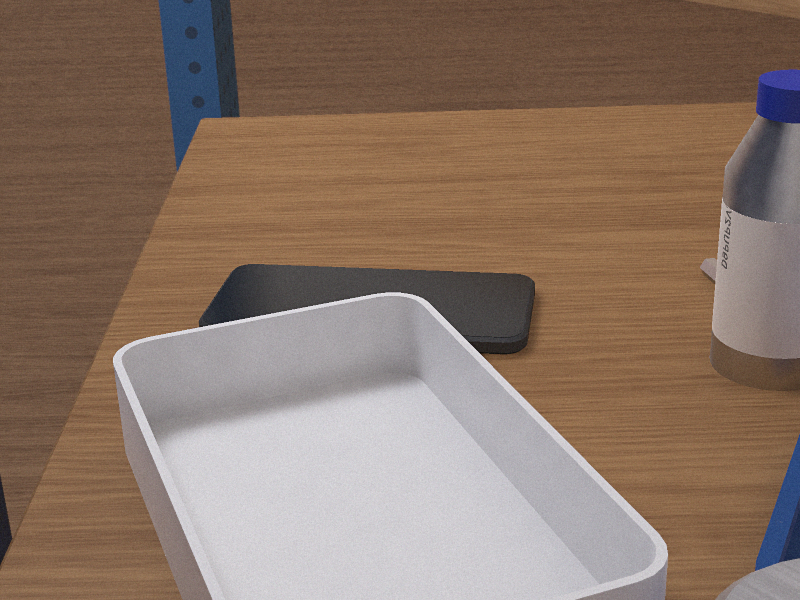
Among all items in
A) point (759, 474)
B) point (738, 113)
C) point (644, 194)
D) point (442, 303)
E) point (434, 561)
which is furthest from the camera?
point (738, 113)

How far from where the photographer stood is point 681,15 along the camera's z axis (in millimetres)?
3881

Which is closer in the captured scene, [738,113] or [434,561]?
[434,561]

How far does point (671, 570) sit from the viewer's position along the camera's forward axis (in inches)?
17.01

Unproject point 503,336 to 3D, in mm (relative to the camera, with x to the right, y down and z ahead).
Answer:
(45, 16, 573)

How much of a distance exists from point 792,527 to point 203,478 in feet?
0.691

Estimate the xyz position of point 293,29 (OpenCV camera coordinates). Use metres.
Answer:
(-0.315, -0.800, 3.864)

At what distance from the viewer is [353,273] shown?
639 millimetres

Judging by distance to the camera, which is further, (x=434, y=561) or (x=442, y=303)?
(x=442, y=303)

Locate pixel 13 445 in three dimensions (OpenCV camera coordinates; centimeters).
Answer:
(-51.8, 19.5, 175.2)

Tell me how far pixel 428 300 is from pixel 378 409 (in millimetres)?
94

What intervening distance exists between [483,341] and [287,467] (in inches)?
4.80

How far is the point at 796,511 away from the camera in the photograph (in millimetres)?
446

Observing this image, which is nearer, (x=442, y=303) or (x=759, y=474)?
(x=759, y=474)

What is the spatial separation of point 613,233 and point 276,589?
1.113 feet

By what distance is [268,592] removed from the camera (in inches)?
16.65

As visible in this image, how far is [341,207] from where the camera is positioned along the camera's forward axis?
744 millimetres

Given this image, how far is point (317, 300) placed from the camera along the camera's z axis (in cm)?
61.2

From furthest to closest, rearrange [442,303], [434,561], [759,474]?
[442,303]
[759,474]
[434,561]

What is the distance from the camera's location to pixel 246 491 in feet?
1.564

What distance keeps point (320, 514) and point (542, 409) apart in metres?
0.114

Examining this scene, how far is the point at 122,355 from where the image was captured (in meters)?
0.499

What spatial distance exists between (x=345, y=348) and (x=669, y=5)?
12.077 feet
